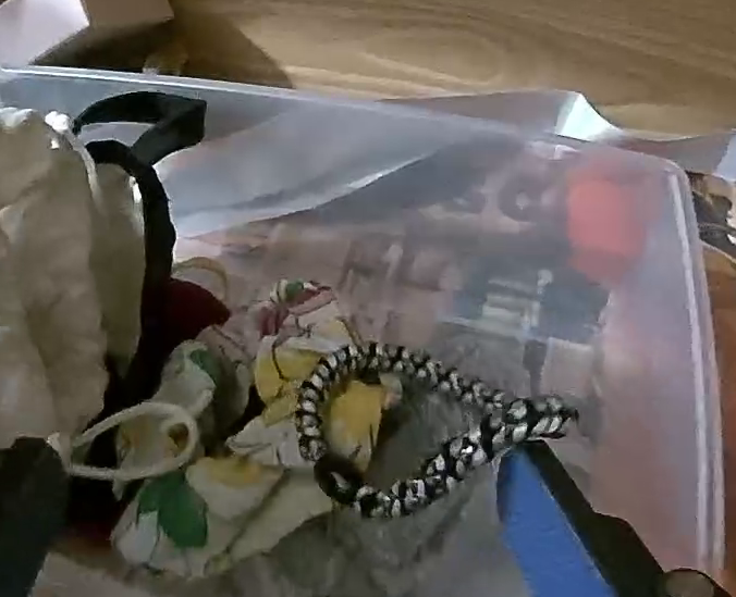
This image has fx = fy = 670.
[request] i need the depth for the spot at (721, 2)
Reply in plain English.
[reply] The depth of the spot at (721, 2) is 23.1 cm.
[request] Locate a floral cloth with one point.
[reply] (254, 464)
